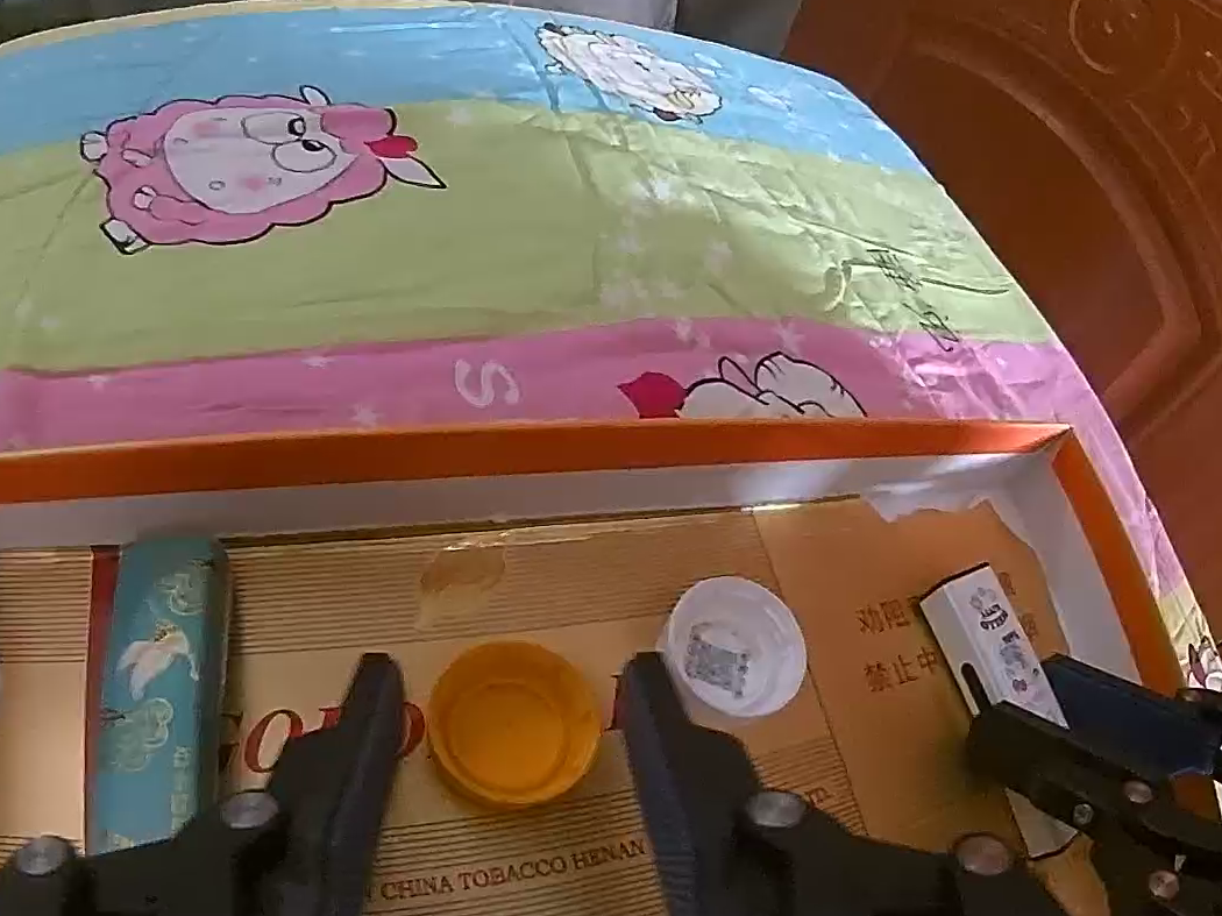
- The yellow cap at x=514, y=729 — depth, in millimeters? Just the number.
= 122
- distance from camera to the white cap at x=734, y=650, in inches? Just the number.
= 5.3
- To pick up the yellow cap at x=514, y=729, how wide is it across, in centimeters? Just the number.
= 3.0
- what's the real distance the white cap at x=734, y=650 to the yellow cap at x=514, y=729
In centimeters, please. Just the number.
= 4.7
